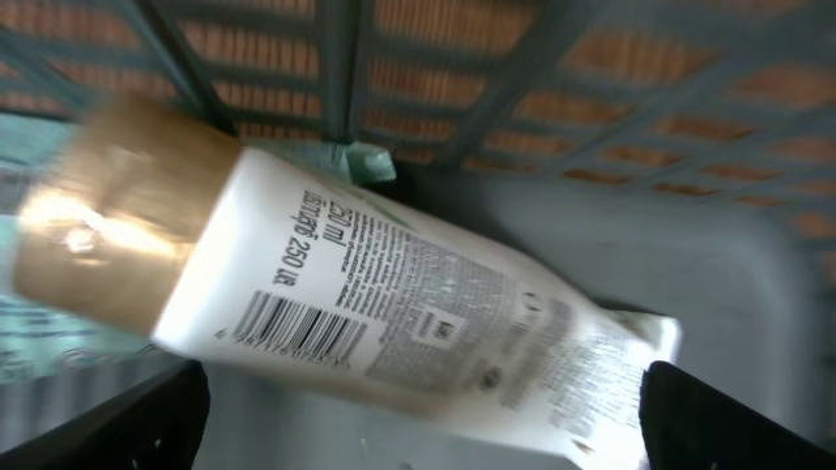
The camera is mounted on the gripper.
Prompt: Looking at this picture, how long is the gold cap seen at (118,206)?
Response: 4.2 cm

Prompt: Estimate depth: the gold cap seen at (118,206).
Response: 7.4 cm

